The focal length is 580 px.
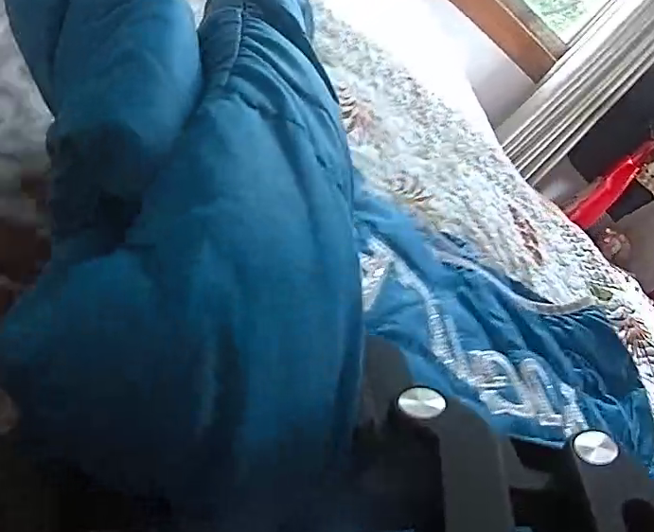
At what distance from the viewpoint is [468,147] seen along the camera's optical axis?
76.2 centimetres

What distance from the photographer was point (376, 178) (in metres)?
0.495

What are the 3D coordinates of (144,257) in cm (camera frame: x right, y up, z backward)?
(-2.4, 0.1, -7.3)

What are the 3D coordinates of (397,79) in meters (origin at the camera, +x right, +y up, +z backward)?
(0.096, 0.240, -0.729)

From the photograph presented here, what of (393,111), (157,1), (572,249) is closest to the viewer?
(157,1)

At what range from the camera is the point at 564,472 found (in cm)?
7.7

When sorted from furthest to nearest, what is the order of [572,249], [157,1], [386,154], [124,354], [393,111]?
[572,249]
[393,111]
[386,154]
[157,1]
[124,354]

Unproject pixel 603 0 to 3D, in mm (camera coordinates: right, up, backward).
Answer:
(1262, 1090, -2169)

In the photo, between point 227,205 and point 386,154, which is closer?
point 227,205

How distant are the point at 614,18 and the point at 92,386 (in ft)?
8.287

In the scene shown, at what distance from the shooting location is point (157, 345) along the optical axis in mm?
67

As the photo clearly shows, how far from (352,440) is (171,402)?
1.14 inches

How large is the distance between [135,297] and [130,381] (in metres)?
0.011

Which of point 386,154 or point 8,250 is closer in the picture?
point 8,250

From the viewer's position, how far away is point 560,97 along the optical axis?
2.198 meters

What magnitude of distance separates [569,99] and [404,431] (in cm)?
244.1

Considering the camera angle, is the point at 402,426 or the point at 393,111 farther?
the point at 393,111

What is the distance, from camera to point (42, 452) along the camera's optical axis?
0.067 meters

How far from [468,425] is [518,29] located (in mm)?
2422

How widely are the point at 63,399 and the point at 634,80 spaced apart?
260.9 centimetres

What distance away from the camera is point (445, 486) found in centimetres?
7.0

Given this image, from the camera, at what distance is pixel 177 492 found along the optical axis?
0.230ft

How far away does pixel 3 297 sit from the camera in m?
0.197
